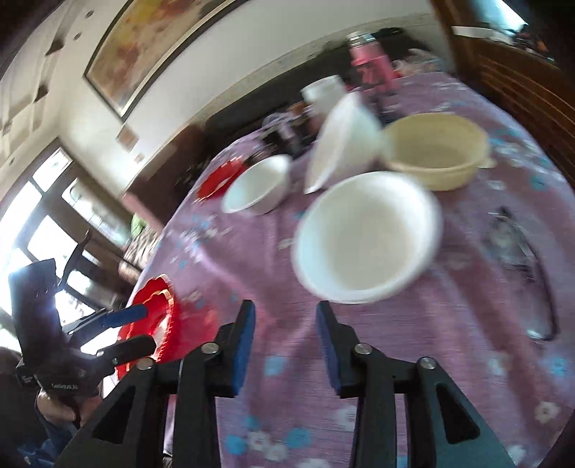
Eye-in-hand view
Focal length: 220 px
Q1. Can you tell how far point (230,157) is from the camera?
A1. roughly 69.4 centimeters

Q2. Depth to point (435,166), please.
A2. roughly 22.7 centimeters

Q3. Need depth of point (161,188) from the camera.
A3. roughly 140.1 centimeters

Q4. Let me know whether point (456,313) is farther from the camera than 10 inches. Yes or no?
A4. no

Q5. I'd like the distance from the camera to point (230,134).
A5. roughly 159.0 centimeters

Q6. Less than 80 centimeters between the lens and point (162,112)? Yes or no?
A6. no

